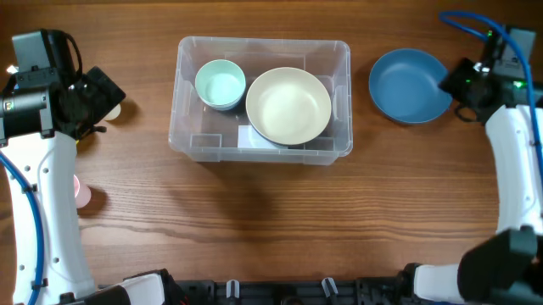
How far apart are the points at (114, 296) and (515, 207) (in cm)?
46.6
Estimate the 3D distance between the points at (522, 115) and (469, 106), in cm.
21.3
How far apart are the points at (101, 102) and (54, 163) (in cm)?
21.4
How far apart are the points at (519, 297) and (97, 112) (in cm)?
61.8
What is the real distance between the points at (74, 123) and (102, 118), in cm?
14.8
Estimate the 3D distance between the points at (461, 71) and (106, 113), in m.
0.606
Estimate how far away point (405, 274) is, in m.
0.711
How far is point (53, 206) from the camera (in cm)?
39.8
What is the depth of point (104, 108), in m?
0.602
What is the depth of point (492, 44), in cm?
58.0
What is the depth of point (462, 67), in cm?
68.4
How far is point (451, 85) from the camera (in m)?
0.695
